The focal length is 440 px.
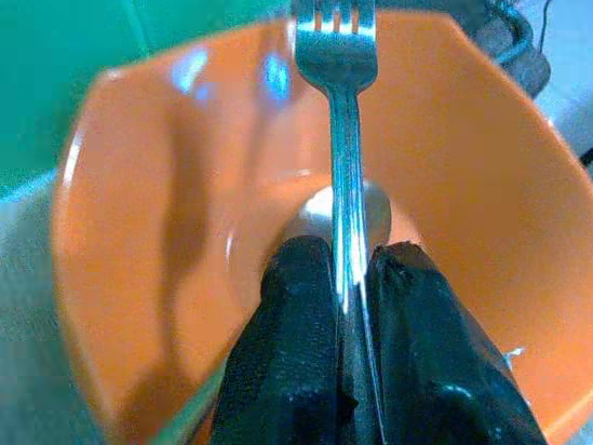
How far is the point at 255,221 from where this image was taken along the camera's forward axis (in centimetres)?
21.9

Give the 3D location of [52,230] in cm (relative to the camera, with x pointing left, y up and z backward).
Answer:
(8.4, -0.3, -15.4)

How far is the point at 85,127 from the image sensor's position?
0.171m

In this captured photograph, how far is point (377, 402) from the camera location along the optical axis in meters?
0.071

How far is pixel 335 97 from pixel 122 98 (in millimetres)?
104

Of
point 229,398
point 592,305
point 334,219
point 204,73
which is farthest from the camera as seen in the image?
point 204,73

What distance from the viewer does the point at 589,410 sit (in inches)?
5.04

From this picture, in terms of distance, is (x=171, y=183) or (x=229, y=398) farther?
(x=171, y=183)

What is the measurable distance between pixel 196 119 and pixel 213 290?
0.256ft

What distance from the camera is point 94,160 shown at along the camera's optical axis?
0.172 meters

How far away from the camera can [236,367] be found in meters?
0.065

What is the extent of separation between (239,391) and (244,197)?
0.166 meters

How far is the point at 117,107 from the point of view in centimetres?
18.0

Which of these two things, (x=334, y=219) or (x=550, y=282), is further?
(x=550, y=282)

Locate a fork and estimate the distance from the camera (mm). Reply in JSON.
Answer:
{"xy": [338, 124], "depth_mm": 113}

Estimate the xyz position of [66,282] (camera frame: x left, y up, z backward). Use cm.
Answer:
(7.6, -2.0, -14.9)

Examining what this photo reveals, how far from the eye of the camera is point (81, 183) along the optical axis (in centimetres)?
16.6

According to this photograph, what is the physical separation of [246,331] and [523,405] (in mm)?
42
